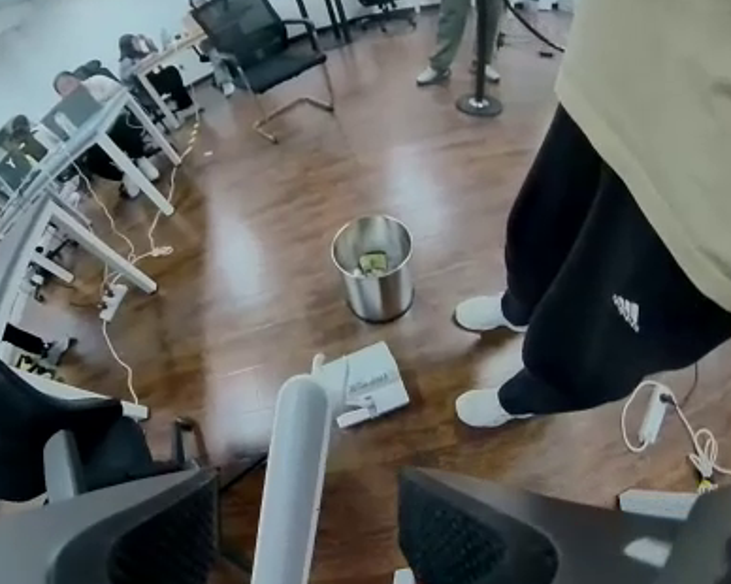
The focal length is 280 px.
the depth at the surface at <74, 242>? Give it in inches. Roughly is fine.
72 in from the camera.
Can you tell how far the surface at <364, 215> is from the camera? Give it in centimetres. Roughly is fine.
Roughly 129 cm from the viewpoint.
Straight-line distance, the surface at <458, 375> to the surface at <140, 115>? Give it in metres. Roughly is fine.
Around 2.53 m, point to point.
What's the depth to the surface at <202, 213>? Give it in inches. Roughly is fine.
The camera is 60 in from the surface at <202, 213>.
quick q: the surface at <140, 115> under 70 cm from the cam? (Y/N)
N.
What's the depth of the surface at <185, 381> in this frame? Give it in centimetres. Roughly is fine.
98 cm from the camera.
